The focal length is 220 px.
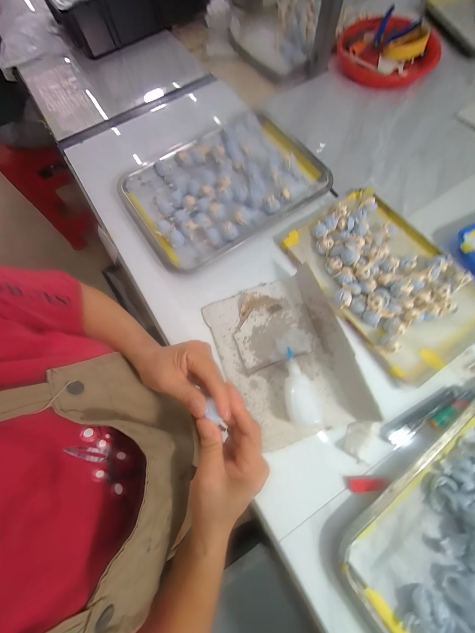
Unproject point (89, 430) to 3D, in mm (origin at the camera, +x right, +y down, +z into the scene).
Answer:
(-138, 106, 206)

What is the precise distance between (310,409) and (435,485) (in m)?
0.18

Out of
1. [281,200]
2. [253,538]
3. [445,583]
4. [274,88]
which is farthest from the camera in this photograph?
[274,88]

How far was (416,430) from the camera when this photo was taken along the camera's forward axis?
0.30 m

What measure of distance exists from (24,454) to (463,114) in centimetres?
86.8

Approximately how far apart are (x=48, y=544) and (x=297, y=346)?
1.030 ft

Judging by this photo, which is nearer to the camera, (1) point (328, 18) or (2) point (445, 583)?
(2) point (445, 583)

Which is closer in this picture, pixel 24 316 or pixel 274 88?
pixel 24 316

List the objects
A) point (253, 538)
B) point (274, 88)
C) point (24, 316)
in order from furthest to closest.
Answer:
point (274, 88), point (253, 538), point (24, 316)

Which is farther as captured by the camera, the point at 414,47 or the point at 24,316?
the point at 414,47

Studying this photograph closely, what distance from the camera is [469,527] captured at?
0.846ft

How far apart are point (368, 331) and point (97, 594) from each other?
0.39m

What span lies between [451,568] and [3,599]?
16.53 inches

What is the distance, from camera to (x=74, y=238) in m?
1.26

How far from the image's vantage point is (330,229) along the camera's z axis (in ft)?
1.27

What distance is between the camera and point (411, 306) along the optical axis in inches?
13.12

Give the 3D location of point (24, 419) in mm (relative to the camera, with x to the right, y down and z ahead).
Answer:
(-162, 78, 169)

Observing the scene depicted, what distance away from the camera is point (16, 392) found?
16.6 centimetres

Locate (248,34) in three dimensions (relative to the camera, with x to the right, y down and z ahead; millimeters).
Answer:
(29, -753, 593)

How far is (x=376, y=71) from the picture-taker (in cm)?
52.1

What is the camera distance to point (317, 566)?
0.27 metres

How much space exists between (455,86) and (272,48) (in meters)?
0.47

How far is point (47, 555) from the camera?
0.15 metres
